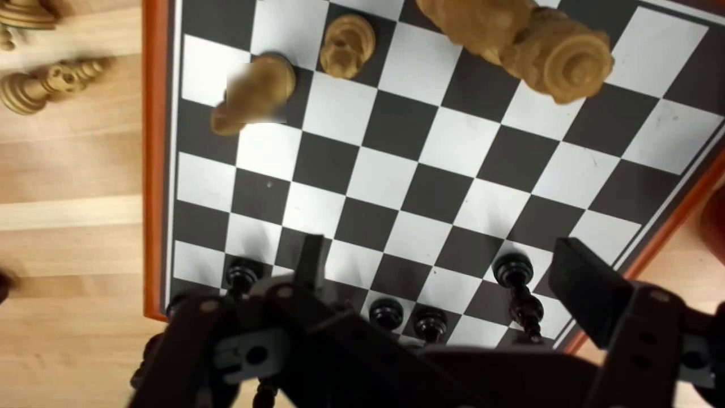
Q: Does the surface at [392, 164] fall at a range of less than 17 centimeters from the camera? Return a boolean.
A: False
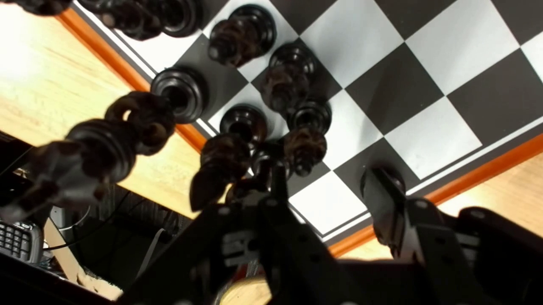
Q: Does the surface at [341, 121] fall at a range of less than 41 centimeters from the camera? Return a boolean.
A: True
